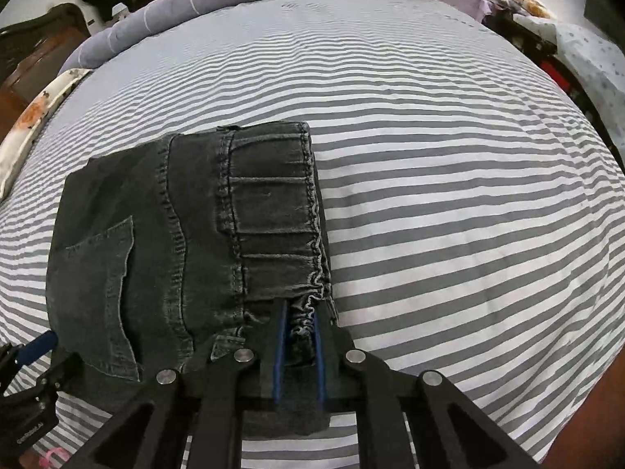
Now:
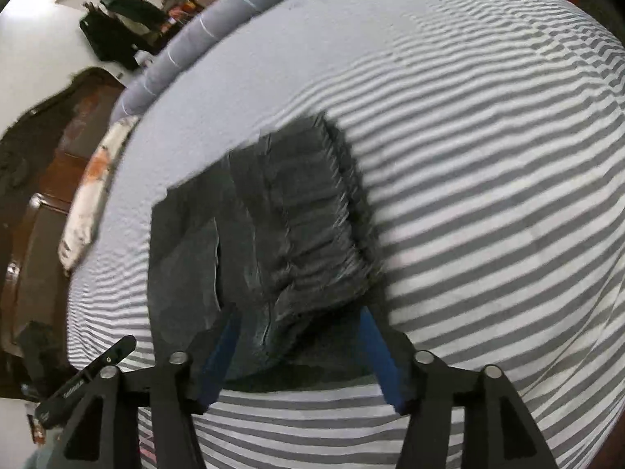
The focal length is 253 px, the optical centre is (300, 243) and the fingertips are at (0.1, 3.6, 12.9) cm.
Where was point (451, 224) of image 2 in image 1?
[412, 285]
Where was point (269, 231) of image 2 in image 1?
[210, 255]
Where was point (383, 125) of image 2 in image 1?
[357, 154]
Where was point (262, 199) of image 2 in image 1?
[206, 210]
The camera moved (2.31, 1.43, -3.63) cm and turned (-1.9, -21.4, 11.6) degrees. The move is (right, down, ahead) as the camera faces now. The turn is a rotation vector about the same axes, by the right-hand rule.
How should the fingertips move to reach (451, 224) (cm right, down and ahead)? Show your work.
Match in image 1: (412, 285)
Lens distortion: large, but it mostly cancels out here
Corrected for the turn = (412, 285) rotated by (1.9, 21.4, -11.6) degrees = (562, 246)
Shift in x = 562 − 451 = 111 px
Pixels from centre = 562 − 300 = 262 px
Depth = (focal length × move right − pixels from centre × move ahead) / shift = (253 × 2.31 − 262 × (-3.63)) / 111 = (584.43 − (-951.06)) / 111 = 1535.49 / 111 = 13.8 cm
Right of the camera ≈ 9.4 cm
Down from the camera ≈ -1.2 cm
From the fingertips = (right, down, depth) − fingertips = (9.4, -1.2, 13.8) − (0.1, 3.6, 12.9) = (9.3, -4.8, 0.9) cm
Between the fingers? no
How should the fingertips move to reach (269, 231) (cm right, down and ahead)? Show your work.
Match in image 1: (210, 255)
Lens distortion: too large to triangulate
Depth ≈ 18.2 cm
Right of the camera = (x − centre x) × depth / focal length = (269 − 300) × 18.2 / 253 = -2.2 cm
Down from the camera = (y − centre y) × depth / focal length = (231 − 243) × 18.2 / 253 = -0.9 cm
From the fingertips = (right, down, depth) − fingertips = (-2.2, -0.9, 18.2) − (0.1, 3.6, 12.9) = (-2.3, -4.5, 5.3) cm
Between the fingers? no
